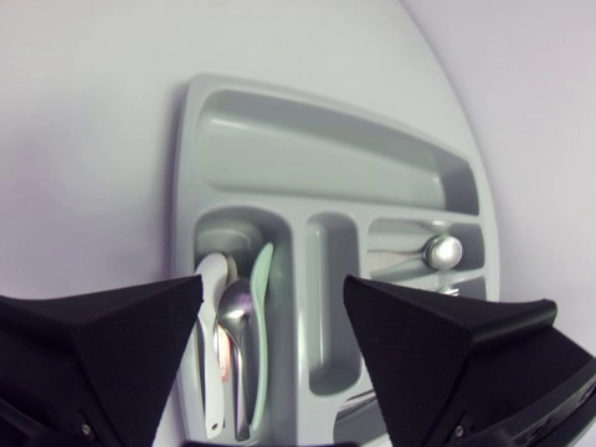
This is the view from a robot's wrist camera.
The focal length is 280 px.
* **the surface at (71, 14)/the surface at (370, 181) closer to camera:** The surface at (71, 14)
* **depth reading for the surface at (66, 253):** 12.6 centimeters
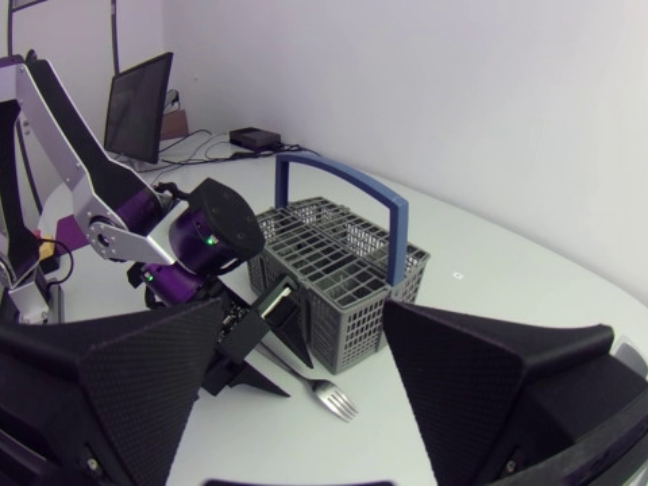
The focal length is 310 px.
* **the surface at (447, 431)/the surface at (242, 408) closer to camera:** The surface at (447, 431)
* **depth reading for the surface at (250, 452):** 25.8 centimeters
